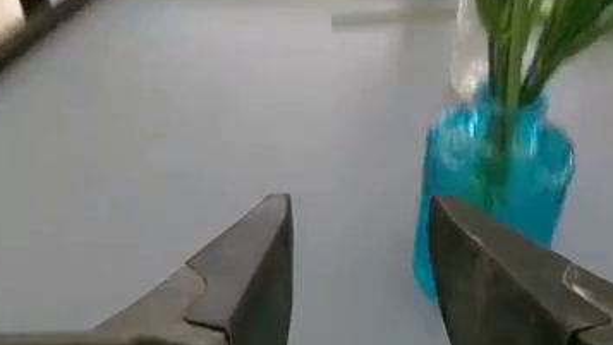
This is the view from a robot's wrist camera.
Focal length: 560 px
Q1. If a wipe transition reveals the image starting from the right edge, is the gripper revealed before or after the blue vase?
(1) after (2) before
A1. (1)

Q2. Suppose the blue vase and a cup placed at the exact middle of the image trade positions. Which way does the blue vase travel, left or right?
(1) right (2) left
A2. (2)

